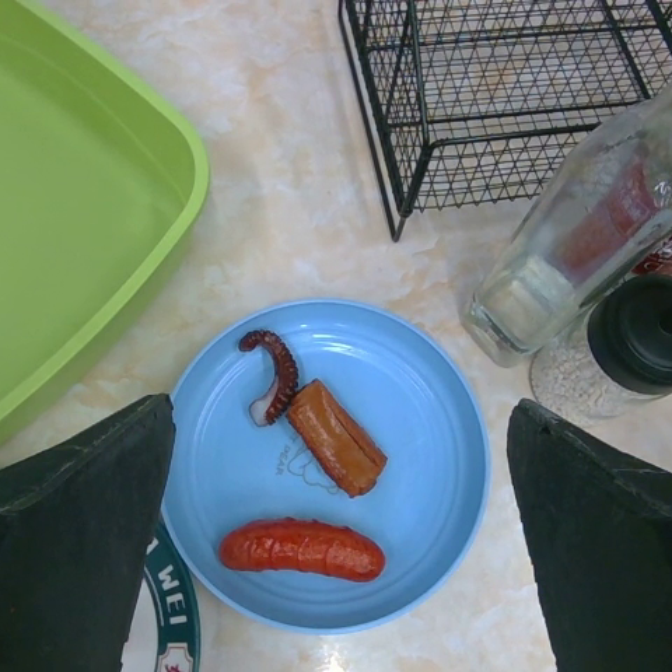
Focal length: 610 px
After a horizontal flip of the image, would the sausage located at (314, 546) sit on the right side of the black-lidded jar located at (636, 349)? yes
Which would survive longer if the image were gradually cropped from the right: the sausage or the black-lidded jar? the sausage
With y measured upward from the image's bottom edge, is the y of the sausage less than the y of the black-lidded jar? yes
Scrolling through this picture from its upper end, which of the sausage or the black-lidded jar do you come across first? the black-lidded jar
